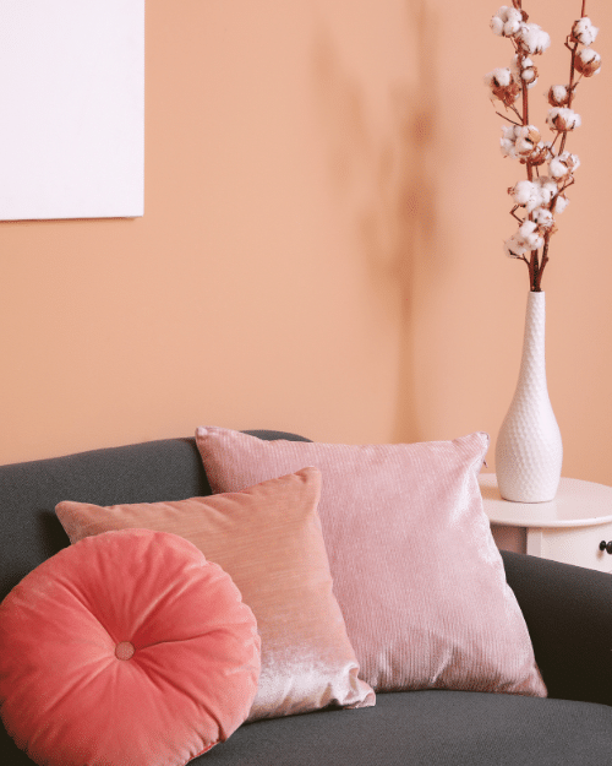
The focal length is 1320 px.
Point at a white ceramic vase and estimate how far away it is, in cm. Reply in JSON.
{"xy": [530, 422], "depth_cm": 214.9}
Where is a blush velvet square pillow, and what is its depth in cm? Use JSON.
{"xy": [404, 557], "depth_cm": 173.9}
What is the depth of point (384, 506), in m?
1.774
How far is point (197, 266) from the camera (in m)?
1.990
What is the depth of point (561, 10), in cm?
250.8
